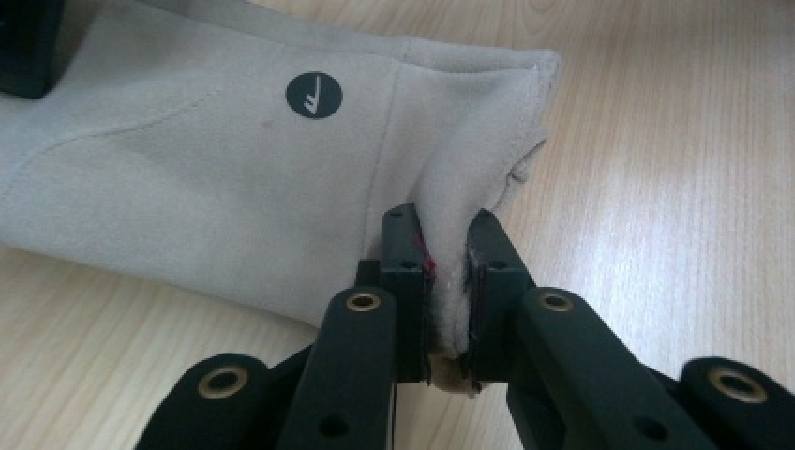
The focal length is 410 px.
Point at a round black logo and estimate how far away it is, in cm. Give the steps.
Pixel: (314, 89)
Edges: (287, 101), (340, 90)
Span in pixels = sqrt((340 - 287)**2 + (101 - 90)**2) = 54 px
Physical span ~ 2.0 cm
Distance from the camera = focal length * physical span / span in pixels = 410 * 2.0 / 54 = 15.2 cm
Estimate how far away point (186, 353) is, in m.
0.149
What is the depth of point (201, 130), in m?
0.138
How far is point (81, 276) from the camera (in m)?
0.168
